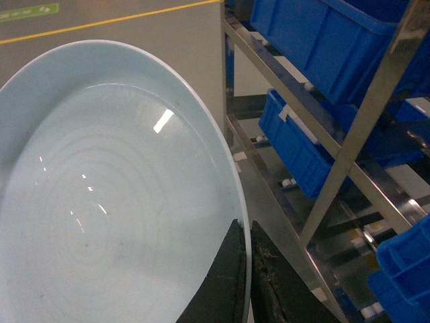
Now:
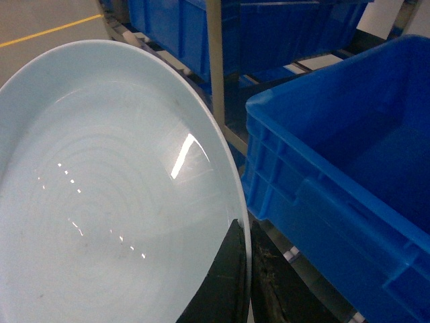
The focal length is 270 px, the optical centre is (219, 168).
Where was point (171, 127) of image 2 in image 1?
moved
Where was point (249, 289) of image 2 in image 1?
on the gripper
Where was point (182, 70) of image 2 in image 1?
[303, 84]
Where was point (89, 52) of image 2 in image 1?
moved
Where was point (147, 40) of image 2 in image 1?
[265, 42]
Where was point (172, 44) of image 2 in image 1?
[298, 53]
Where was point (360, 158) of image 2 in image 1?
out of view
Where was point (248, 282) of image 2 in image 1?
on the gripper
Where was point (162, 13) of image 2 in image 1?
[295, 18]
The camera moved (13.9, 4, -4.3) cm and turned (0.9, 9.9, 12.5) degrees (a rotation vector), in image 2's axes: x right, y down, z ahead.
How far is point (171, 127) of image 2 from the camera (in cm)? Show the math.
In image 1: it moved, so can't triangulate
Depth by eye ~ 11.7 cm
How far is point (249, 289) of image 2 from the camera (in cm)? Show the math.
In image 1: it moves with the camera, so can't triangulate
Depth by eye ~ 8.3 cm
